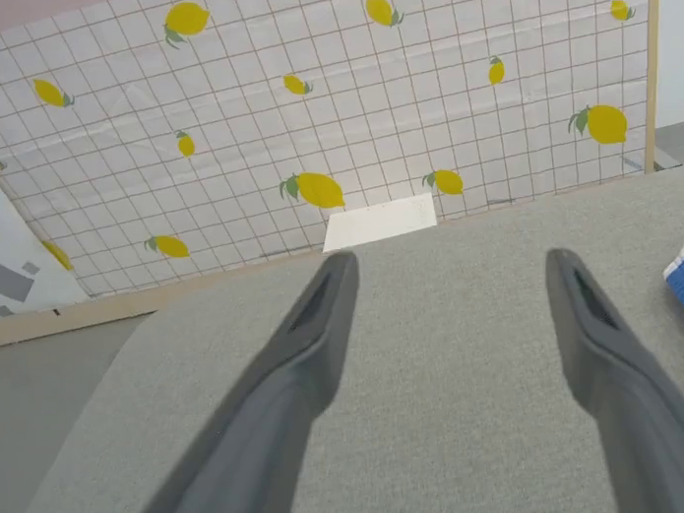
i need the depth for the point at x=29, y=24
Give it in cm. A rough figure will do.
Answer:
about 81 cm
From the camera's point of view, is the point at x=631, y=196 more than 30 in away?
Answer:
no
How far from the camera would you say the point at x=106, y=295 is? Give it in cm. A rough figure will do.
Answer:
about 113 cm
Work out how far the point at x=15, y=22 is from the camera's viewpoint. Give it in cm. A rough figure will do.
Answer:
about 81 cm
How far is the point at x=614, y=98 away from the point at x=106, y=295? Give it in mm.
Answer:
about 1116 mm
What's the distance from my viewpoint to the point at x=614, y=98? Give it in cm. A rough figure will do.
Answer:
about 80 cm
